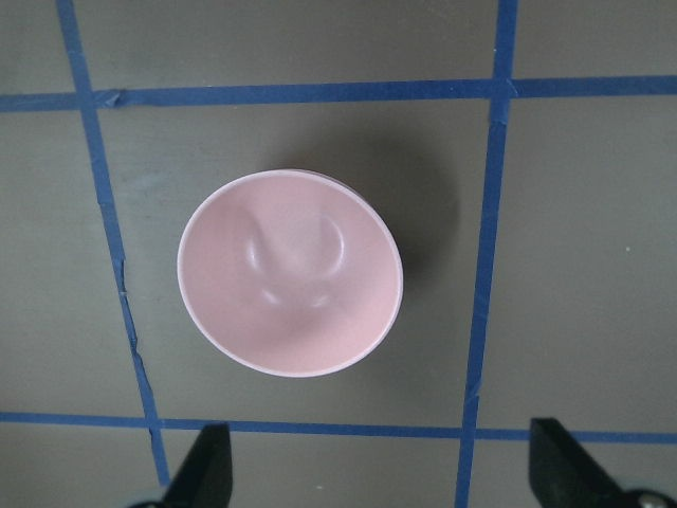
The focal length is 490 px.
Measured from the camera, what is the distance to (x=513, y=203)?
0.949 feet

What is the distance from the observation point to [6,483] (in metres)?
0.416

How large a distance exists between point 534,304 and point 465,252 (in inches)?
2.27

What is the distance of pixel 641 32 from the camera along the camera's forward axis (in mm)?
250

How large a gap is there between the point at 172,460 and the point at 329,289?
205mm

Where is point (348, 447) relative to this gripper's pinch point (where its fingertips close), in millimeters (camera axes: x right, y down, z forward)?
(-6, 87, 210)

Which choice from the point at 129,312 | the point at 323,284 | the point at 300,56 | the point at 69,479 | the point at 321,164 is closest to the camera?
the point at 300,56

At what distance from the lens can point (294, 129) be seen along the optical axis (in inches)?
11.13

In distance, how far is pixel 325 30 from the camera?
0.261 metres

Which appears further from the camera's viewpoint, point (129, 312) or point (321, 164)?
point (129, 312)

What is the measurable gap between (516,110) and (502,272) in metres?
0.098

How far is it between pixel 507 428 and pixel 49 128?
14.20 inches

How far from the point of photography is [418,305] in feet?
1.052

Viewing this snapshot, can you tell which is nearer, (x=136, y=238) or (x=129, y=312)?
(x=136, y=238)

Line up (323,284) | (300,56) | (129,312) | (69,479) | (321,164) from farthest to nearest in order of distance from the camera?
(69,479) → (129,312) → (323,284) → (321,164) → (300,56)

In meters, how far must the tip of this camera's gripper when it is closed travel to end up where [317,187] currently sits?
0.152

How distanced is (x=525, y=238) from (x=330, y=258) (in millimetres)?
119

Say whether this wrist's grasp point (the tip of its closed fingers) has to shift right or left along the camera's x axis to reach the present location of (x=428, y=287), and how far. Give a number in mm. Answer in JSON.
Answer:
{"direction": "right", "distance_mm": 45}

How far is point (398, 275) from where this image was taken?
0.253m

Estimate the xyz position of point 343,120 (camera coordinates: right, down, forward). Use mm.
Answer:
(2, -77, 278)

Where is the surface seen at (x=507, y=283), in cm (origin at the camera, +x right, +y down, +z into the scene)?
(10.5, 1.7, 30.9)

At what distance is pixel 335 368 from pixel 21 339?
0.792ft

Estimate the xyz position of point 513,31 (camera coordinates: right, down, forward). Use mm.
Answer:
(90, -117, 254)

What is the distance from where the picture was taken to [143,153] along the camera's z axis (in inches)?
11.62

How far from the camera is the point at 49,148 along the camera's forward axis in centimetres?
29.8

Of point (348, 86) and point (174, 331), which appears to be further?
point (174, 331)

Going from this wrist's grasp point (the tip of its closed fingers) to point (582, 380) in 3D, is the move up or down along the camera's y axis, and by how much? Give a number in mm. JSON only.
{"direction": "down", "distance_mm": 27}
